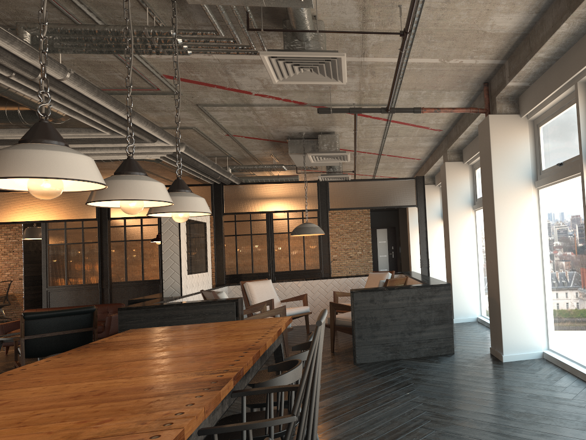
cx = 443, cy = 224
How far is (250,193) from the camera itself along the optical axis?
9.26 m

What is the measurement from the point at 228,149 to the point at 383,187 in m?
2.99

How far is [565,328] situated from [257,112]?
14.8 feet

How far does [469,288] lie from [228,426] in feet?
21.2

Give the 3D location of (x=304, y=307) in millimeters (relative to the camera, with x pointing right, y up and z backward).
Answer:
(-2201, -1315, -7537)

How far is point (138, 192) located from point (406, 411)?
2.47m

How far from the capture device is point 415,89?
553 cm

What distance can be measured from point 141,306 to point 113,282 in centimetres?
585

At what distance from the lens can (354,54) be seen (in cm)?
445

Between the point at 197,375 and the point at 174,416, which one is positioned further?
the point at 197,375

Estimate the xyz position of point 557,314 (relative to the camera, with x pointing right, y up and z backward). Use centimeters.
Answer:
(119, -94, -498)

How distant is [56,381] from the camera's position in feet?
6.56

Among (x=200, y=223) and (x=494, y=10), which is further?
(x=200, y=223)

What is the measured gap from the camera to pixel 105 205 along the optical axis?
2385mm

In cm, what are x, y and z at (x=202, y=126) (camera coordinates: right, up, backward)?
(-332, 135, -655)

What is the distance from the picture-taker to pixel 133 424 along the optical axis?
55.4 inches

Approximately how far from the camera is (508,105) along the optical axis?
17.3 ft

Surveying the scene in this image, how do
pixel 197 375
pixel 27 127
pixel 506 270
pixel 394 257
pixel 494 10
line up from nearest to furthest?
pixel 197 375
pixel 494 10
pixel 506 270
pixel 27 127
pixel 394 257

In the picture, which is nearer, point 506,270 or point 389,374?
point 389,374

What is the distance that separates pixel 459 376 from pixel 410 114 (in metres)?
3.59

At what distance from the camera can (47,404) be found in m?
1.68

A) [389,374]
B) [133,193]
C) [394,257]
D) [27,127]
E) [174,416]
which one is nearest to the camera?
[174,416]

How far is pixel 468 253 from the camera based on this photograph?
312 inches
